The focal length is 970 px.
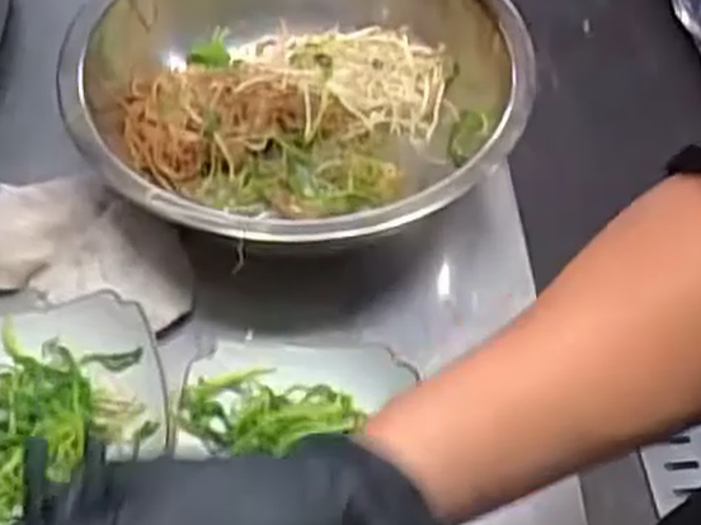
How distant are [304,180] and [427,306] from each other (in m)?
0.12

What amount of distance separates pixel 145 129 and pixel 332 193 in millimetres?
143

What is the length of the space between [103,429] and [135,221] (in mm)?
145

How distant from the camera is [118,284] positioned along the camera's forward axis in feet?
1.96

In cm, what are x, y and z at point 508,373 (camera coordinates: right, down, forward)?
(5.6, 3.9, 35.2)

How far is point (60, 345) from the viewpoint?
589 mm

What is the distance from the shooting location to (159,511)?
0.996 ft

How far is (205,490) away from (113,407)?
271 mm

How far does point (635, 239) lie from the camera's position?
0.37 metres

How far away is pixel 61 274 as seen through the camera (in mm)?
623

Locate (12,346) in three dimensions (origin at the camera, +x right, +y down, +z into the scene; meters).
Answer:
(-0.204, 0.050, 0.583)

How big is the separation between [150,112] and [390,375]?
264 mm

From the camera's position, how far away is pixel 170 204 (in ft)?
1.85

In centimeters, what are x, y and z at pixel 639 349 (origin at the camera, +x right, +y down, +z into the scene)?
(10.3, 3.0, 35.8)

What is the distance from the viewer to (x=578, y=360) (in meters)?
0.35

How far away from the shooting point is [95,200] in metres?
0.64

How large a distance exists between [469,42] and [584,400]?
1.413ft

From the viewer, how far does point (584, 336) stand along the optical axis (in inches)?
14.06
